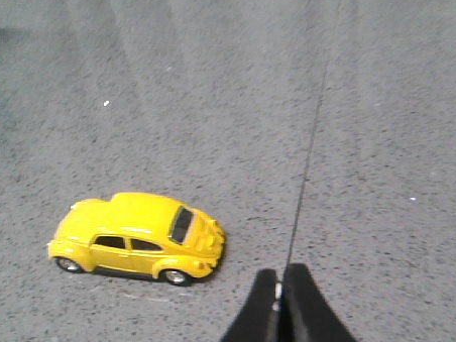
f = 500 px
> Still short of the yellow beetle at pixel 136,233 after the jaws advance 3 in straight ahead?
yep
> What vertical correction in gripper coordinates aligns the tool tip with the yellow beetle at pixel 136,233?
2.5 in down
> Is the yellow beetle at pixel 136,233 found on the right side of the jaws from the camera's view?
nope
